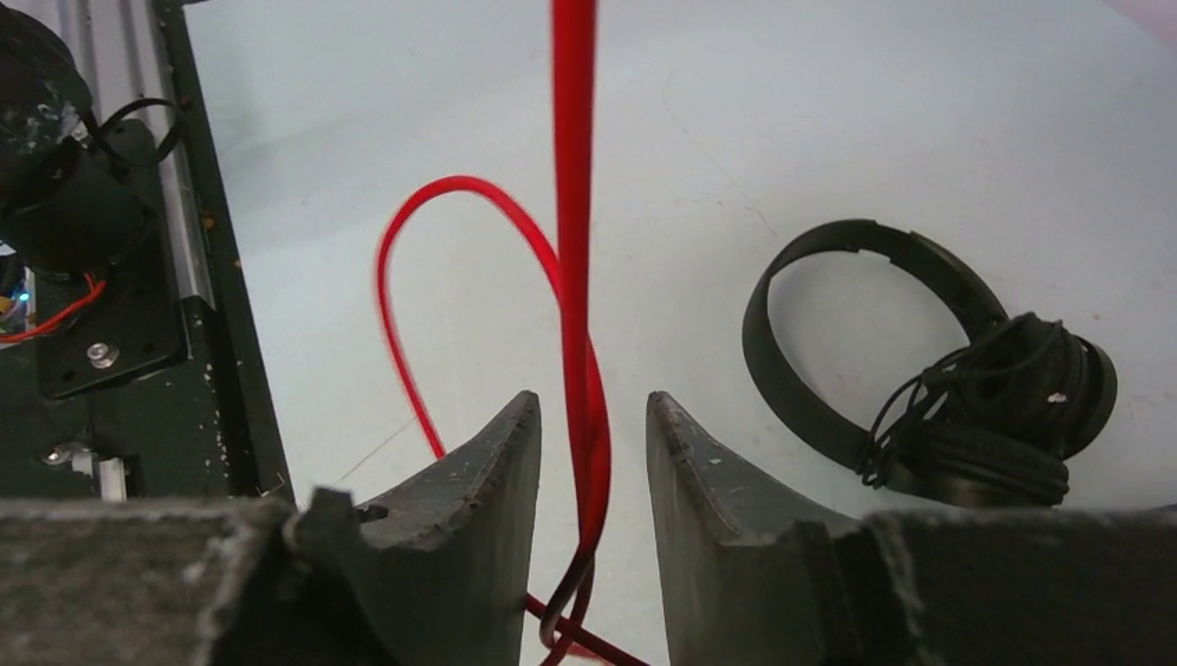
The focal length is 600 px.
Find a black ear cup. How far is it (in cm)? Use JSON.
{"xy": [945, 450], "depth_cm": 25.4}
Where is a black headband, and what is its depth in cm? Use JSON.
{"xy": [823, 429], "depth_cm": 27.6}
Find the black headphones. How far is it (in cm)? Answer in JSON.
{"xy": [1011, 403], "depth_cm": 26.1}
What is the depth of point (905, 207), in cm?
39.1
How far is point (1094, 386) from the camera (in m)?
0.26
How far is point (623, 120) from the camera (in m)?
0.42
